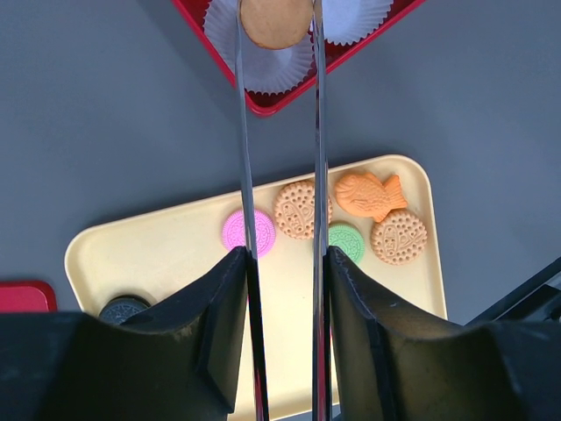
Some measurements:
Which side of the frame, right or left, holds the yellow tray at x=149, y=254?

left

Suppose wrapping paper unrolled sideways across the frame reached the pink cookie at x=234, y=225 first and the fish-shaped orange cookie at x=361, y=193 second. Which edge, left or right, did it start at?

left

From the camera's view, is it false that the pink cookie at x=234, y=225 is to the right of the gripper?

yes

